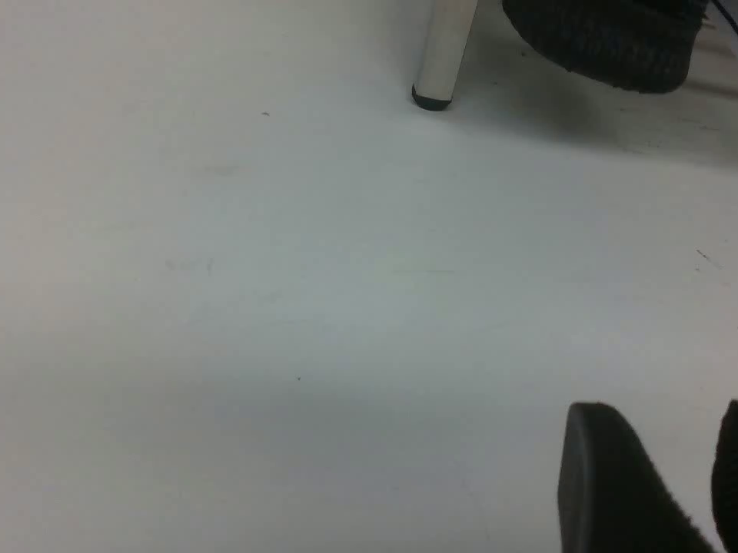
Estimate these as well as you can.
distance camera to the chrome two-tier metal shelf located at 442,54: 365 millimetres
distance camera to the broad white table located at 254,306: 270 millimetres
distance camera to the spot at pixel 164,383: 240 millimetres
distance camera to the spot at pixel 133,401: 234 millimetres
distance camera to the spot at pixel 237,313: 266 millimetres
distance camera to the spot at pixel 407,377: 259 millimetres
